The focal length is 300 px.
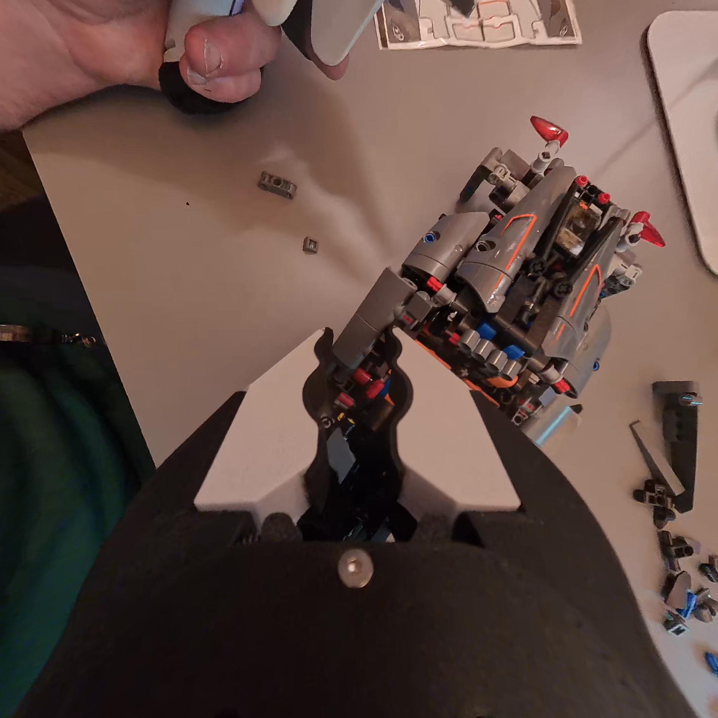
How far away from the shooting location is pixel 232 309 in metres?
0.186

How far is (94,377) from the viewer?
0.199m

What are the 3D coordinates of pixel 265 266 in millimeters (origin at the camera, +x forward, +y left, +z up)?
(191, 59, 58)

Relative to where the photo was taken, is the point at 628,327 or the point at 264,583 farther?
the point at 628,327

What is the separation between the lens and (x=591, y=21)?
23.8cm

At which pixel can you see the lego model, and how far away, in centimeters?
(516, 279), 14.2 centimeters

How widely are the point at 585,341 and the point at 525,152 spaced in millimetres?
156

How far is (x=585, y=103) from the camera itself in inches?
9.03

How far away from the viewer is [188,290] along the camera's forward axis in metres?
0.184

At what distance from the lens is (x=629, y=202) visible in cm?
22.5

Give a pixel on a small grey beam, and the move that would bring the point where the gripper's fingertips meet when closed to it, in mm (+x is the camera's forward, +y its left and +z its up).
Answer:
(276, 184), offset (41, 53, 97)

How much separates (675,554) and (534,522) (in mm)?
233

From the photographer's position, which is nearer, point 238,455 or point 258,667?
point 258,667

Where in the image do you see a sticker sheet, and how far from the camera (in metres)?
(481, 23), 0.226 metres

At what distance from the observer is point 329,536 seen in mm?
133

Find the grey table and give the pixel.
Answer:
(194,295)

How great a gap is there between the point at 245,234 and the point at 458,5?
14.4 cm

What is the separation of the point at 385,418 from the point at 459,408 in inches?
2.13

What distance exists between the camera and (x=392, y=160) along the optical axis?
0.681ft

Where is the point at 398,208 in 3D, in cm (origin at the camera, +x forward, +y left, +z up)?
(20.4, -2.7, 10.2)

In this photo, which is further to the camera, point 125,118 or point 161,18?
point 125,118
